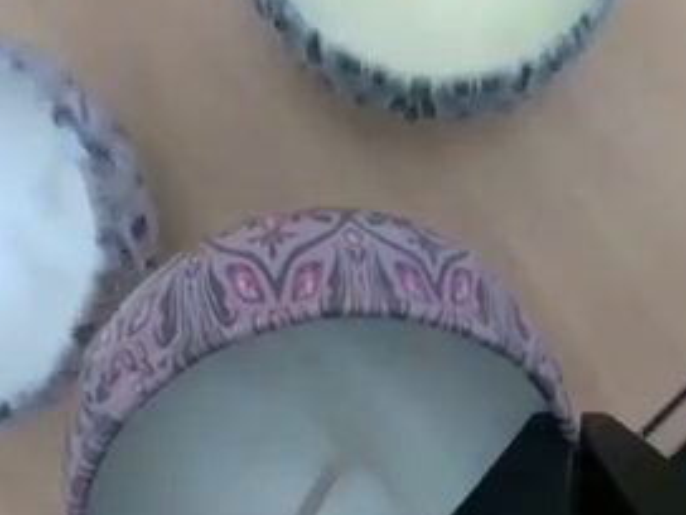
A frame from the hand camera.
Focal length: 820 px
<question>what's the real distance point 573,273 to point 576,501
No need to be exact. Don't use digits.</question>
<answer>eight centimetres</answer>
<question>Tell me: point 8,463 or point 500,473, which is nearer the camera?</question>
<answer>point 500,473</answer>
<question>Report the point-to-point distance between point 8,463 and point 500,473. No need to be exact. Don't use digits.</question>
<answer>twenty-seven centimetres</answer>
